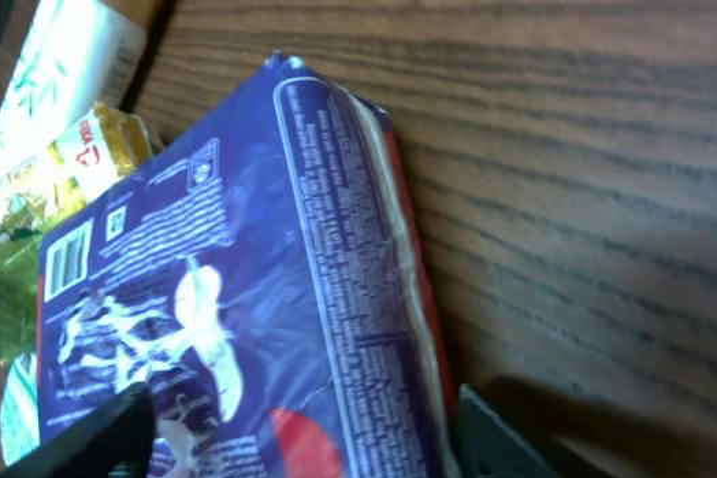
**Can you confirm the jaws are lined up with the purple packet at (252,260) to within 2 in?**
Yes.

